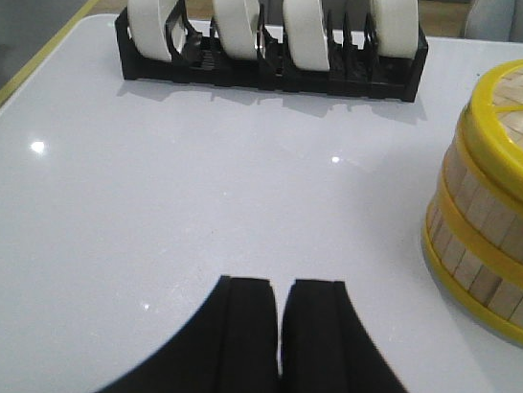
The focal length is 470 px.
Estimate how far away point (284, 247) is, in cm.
44.4
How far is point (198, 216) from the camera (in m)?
0.468
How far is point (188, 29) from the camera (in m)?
0.709
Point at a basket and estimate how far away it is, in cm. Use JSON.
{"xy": [505, 230], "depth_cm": 33.5}
